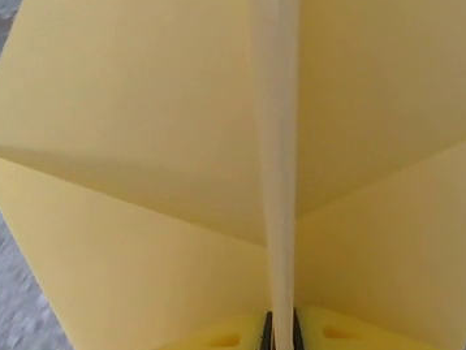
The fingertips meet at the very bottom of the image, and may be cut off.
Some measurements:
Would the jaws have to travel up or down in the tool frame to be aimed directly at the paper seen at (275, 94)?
up
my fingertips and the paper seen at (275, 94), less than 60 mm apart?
yep
